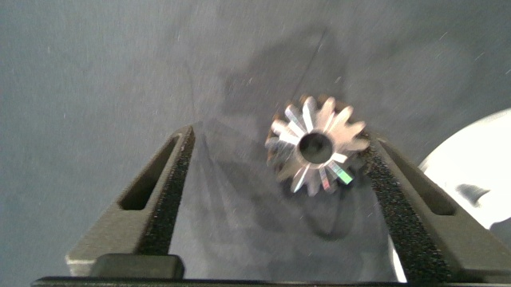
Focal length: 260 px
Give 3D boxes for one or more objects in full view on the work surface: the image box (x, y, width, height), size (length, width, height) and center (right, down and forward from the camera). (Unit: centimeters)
1. metal bevel gear: [265, 96, 104, 100]; [4.2, 4.2, 2.1]; [2.8, -0.1, 12.3] cm

